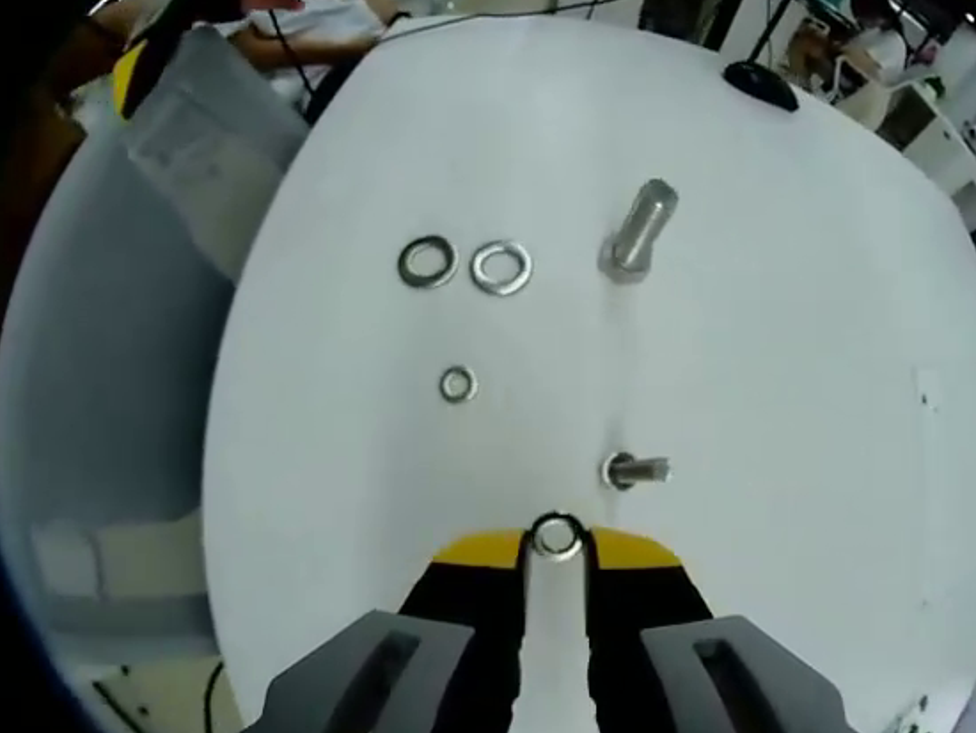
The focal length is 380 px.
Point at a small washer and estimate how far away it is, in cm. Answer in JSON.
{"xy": [499, 286], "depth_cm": 20.5}
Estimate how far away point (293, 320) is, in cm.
19.1
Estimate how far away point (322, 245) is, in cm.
20.6
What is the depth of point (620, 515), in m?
0.18
